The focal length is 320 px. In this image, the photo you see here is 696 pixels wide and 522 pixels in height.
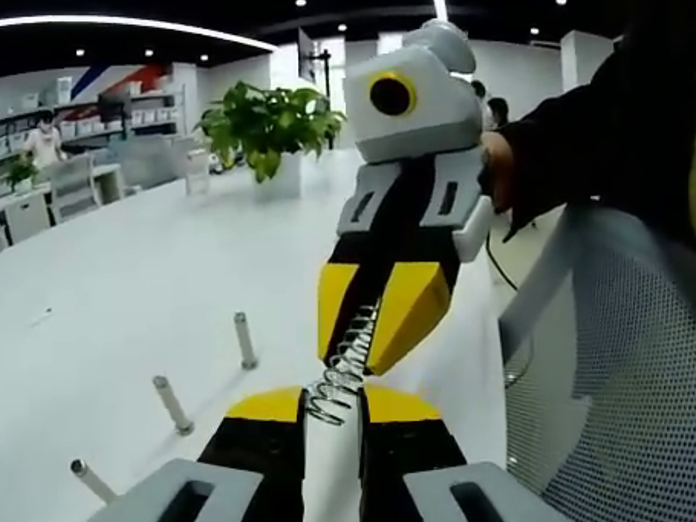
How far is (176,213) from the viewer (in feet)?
2.52

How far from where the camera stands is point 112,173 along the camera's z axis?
2.32m

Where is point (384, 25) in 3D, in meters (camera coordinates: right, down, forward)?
(0.646, -3.900, 4.328)

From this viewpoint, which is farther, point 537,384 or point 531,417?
point 537,384

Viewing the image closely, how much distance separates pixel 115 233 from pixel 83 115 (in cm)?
483.9

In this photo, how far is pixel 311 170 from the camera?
124.9 cm

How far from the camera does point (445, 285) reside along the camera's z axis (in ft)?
0.43

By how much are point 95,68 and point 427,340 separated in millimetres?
6340

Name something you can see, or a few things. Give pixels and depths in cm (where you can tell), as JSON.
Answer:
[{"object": "grey mesh chair", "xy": [637, 380]}, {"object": "leafy plant", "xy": [266, 126], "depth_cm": 73.7}]

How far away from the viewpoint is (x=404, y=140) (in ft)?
0.58

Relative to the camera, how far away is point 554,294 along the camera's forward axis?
27.1cm

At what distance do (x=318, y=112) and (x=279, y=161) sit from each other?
16.6 centimetres

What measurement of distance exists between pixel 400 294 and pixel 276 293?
12.12 inches

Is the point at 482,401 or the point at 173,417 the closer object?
the point at 173,417

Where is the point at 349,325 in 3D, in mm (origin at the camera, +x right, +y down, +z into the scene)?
(1, 28, 138)

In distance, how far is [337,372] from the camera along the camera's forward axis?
11.9cm

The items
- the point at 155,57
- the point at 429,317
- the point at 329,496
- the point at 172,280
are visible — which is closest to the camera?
the point at 429,317

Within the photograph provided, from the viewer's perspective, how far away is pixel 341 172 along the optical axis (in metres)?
1.21
